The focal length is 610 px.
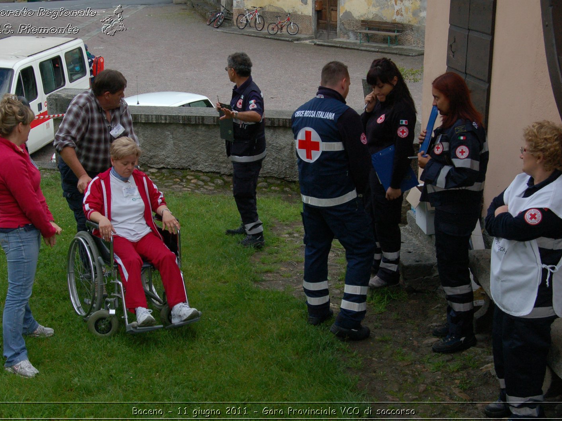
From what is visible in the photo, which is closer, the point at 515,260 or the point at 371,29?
the point at 515,260

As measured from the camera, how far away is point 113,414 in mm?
3639

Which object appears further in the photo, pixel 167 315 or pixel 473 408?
pixel 167 315

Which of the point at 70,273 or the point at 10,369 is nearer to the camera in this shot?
the point at 10,369

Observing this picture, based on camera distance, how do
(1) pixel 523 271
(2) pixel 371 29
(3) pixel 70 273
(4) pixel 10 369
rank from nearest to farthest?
(1) pixel 523 271 → (4) pixel 10 369 → (3) pixel 70 273 → (2) pixel 371 29

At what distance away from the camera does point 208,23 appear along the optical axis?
28.1 metres

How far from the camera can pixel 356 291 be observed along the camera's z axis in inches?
175

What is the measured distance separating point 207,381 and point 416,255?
224cm

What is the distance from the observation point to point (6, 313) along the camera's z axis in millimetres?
4022

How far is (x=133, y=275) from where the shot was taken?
14.0 ft

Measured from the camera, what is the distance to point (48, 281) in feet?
17.5

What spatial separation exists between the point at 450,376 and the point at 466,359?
0.24 meters

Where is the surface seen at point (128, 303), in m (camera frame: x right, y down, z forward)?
(-1.07, 0.66, 4.28)

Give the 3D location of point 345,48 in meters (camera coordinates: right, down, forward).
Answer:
(2.45, -6.14, 23.01)

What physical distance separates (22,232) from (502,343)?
122 inches

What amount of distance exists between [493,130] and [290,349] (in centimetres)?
265

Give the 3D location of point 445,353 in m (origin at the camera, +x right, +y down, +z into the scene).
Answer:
(1.16, 1.01, 4.31)

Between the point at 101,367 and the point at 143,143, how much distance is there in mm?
5260

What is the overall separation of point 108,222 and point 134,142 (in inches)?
26.0

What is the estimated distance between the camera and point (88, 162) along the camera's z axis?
16.5 feet

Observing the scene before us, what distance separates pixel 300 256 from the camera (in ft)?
20.3

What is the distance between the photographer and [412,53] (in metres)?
21.1

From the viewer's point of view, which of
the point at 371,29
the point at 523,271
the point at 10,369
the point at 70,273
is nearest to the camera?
the point at 523,271
